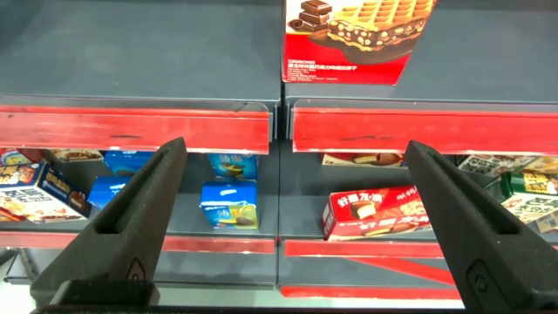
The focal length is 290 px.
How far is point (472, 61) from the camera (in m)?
0.255
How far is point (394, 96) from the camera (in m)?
0.233
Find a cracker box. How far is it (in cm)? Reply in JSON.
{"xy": [367, 213], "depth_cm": 49.3}
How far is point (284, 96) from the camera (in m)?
0.238
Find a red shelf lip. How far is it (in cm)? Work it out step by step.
Location: (347, 130)
Edge pixels: (293, 129), (550, 133)
Span in pixels = √((550 − 293)² + (133 − 129)²) = 257 px
True span ≈ 21.6 cm
Distance = focal length × true span ÷ span in pixels = 290 × 21.6 ÷ 257 = 24.4 cm
